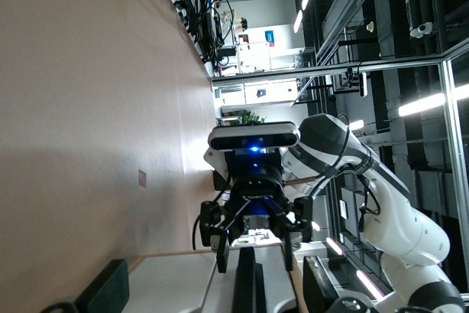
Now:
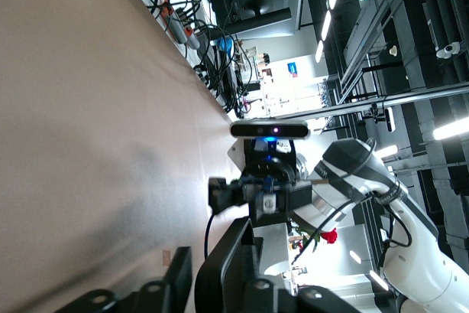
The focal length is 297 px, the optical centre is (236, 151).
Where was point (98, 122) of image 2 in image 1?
[75, 12]
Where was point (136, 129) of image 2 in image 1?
[114, 38]
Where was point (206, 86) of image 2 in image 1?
[185, 29]
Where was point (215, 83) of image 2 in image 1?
[194, 26]
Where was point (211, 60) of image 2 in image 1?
[192, 1]
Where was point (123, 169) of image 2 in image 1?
[100, 73]
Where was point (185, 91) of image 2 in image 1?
[164, 23]
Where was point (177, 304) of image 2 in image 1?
on the gripper
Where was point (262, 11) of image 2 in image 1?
out of view
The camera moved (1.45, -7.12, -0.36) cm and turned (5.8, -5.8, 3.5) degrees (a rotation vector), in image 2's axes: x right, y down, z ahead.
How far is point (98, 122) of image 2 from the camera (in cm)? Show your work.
Same point in image 1: (75, 12)
Lens distortion: small
Without the rotation = (75, 12) rotated by (-5.8, 5.8, -3.5) degrees = (111, 61)
Shift in y = 61 - 122 = -61 px
Pixels from centre = 61 - 151 = -90 px
Depth = (focal length × move down - pixels from centre × move ahead) / shift = (297 × (-7.12) - (-90) × (-0.36)) / (-61) = (-2114.64 - 32.4) / (-61) = -2147.04 / (-61) = 35.2 cm
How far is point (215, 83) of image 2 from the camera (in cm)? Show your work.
Same point in image 1: (194, 26)
Lens distortion: small
Without the rotation = (194, 26) rotated by (-5.8, 5.8, -3.5) degrees = (219, 63)
Shift in y = 63 - 83 = -20 px
Pixels from centre = 63 - 151 = -88 px
Depth = (focal length × move down - pixels from centre × move ahead) / shift = (297 × (-7.12) - (-88) × (-0.36)) / (-20) = (-2114.64 - 31.68) / (-20) = -2146.32 / (-20) = 107.3 cm
